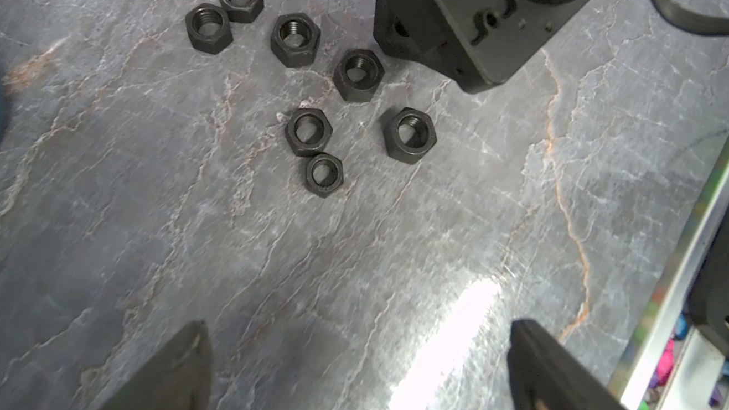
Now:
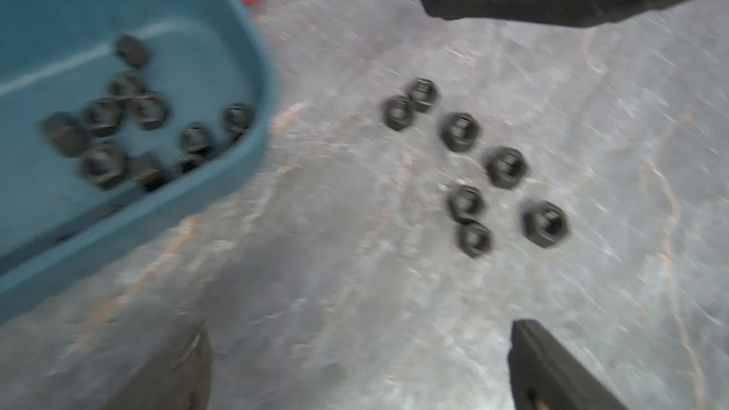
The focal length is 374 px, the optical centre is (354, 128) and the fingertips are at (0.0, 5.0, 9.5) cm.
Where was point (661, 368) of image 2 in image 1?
[547, 268]
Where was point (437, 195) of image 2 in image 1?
[272, 127]
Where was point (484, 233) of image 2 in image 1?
[333, 164]
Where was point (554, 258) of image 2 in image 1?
[424, 172]
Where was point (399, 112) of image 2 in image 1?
[210, 27]
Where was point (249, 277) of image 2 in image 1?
[1, 300]
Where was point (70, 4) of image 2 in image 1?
out of view
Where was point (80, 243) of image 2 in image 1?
out of view
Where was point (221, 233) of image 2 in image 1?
out of view
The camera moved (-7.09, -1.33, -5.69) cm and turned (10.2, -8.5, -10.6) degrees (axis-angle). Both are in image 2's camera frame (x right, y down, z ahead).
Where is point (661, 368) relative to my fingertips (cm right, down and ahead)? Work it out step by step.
Same point in image 1: (547, 268)
Lens distortion: small
With the camera's turn undone = (547, 268) rotated by (-10.2, 8.5, 10.6) degrees = (606, 416)
Parallax in x = 606 − 661 = -55 px
Pixels from centre = 606 − 354 = 252 px
Depth = (focal length × move right − pixels from centre × move ahead) / parallax = (374 × (-7.09) − 252 × (-5.69)) / (-55) = (-2651.66 − (-1433.88)) / (-55) = -1217.78 / (-55) = 22.1 cm
Right of the camera ≈ 18.2 cm
Down from the camera ≈ 13.3 cm
Offset = (right, down, depth) − fingertips = (18.2, 13.3, 22.1) − (0.0, 5.0, 9.5) = (18.2, 8.3, 12.6) cm
Would the fingertips close on that exact spot? no
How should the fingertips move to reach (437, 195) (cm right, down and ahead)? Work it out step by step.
Same point in image 1: (272, 127)
Lens distortion: small
With the camera's turn undone = (272, 127) rotated by (-10.2, 8.5, 10.6) degrees = (323, 183)
Parallax in x = 323 − 437 = -114 px
Pixels from centre = 323 − 354 = -31 px
Depth = (focal length × move right − pixels from centre × move ahead) / parallax = (374 × (-7.09) − (-31) × (-5.69)) / (-114) = (-2651.66 − 176.39) / (-114) = -2828.05 / (-114) = 24.8 cm
Right of the camera ≈ 5.5 cm
Down from the camera ≈ 4.2 cm
Offset = (right, down, depth) − fingertips = (5.5, 4.2, 24.8) − (0.0, 5.0, 9.5) = (5.5, -0.8, 15.3) cm
Would the fingertips close on that exact spot? no
